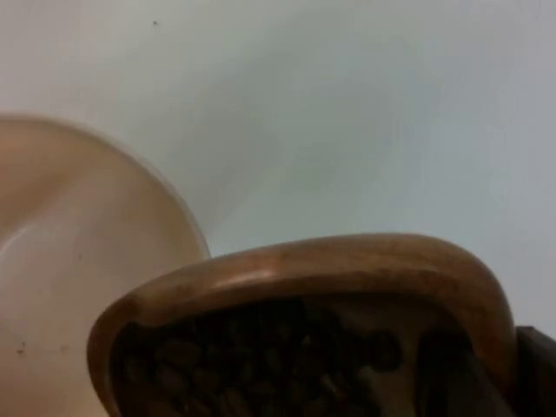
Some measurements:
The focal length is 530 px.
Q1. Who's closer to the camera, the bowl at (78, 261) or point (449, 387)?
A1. Point (449, 387), it seems.

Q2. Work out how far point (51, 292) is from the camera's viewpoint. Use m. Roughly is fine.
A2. Point (51, 292) sits about 0.35 meters away.

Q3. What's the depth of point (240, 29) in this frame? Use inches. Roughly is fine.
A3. Depth: 15 inches.

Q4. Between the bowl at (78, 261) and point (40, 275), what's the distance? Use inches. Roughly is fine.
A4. Close to 1 inch.

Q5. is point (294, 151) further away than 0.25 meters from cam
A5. yes

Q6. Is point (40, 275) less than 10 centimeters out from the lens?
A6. no

